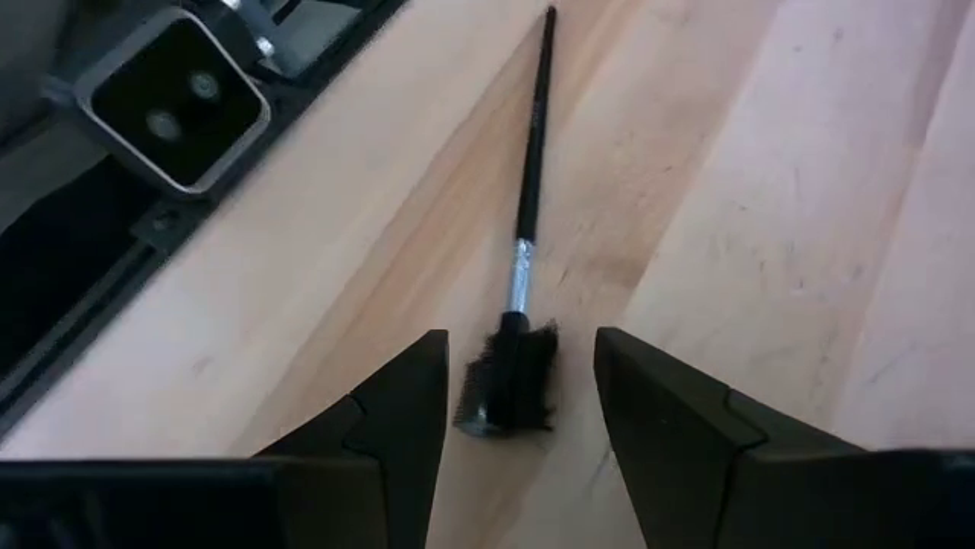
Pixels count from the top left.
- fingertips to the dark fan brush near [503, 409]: 1.4 centimeters
